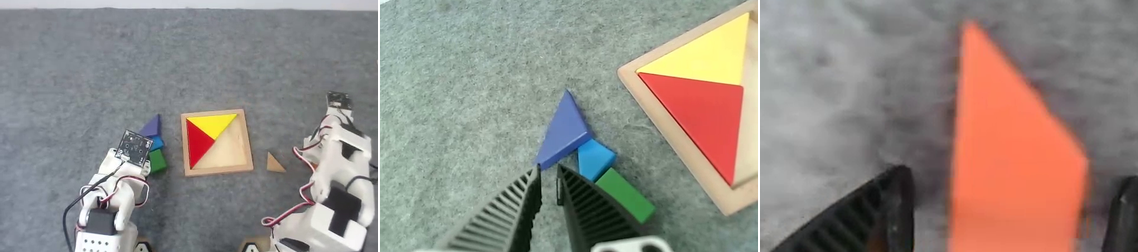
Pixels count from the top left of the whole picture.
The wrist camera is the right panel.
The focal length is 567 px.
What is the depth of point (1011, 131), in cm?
11.6
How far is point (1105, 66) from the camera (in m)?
0.114
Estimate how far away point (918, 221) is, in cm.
12.4
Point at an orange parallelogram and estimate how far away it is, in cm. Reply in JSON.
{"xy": [1013, 184], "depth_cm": 12.0}
